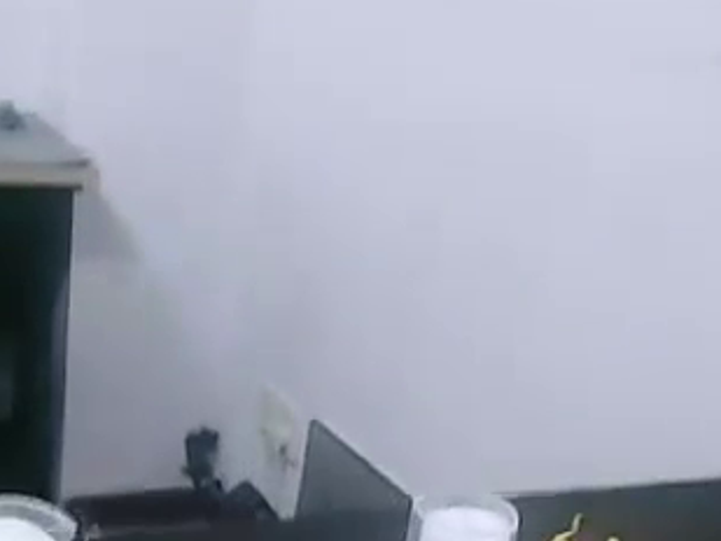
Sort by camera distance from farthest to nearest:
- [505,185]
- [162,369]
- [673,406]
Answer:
[162,369] > [505,185] > [673,406]

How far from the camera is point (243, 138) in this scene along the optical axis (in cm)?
180.9

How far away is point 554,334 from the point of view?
109.9cm

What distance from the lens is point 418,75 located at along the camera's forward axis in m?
1.335

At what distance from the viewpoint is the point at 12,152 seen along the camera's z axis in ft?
5.675

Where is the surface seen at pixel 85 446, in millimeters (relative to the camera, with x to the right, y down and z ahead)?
(-526, 337, 1978)

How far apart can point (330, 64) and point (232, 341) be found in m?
0.544

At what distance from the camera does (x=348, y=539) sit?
483 mm

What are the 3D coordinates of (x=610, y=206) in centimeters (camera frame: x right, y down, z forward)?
(22.5, -5.6, 103.4)

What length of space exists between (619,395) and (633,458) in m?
0.058

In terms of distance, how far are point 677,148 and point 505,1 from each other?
0.309 m

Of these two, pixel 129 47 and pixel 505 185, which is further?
pixel 129 47

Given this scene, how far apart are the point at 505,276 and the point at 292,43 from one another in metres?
0.646

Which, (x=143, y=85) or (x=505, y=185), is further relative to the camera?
(x=143, y=85)

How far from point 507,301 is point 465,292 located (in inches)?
3.16

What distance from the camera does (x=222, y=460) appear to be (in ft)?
6.321

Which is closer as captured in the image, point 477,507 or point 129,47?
point 477,507

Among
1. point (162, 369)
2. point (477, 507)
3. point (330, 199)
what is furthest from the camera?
point (162, 369)

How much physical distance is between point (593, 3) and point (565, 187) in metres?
0.170

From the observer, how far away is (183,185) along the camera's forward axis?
73.57 inches

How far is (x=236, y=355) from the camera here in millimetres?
1838

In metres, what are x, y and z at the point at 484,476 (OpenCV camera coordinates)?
(0.136, 0.229, 1.196)

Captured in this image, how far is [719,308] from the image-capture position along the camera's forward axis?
3.023 feet
